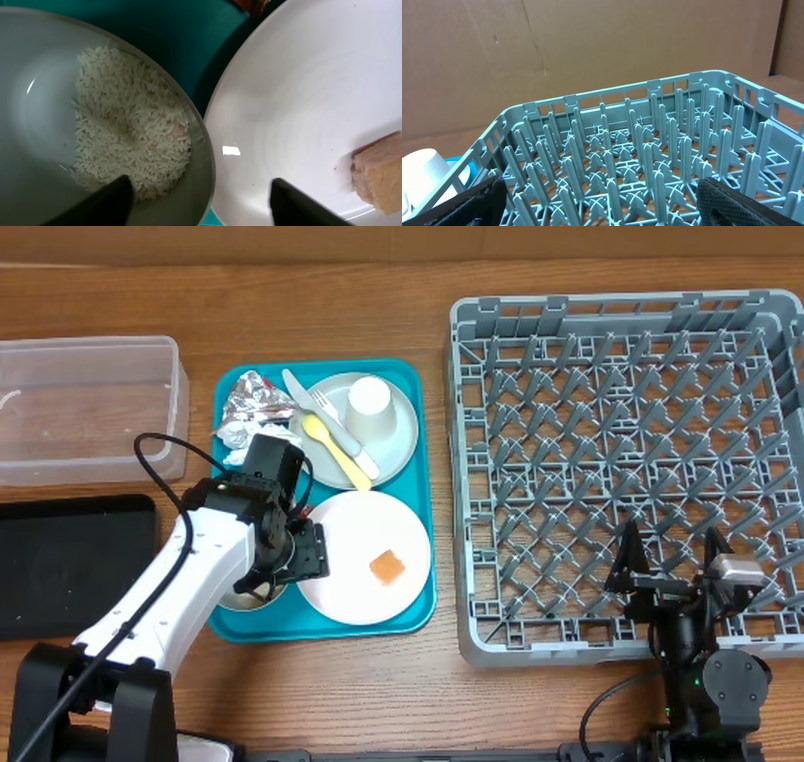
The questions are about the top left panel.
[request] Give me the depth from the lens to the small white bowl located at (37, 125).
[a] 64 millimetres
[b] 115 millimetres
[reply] b
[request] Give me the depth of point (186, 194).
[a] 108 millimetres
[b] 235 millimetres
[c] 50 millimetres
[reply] a
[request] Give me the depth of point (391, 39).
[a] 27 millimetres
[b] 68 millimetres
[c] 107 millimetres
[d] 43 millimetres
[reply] c
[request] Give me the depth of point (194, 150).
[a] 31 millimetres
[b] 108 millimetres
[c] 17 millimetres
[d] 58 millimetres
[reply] b
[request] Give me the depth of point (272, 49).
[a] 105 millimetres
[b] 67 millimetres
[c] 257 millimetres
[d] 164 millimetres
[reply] a
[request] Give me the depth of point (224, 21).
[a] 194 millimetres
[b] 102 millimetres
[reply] b
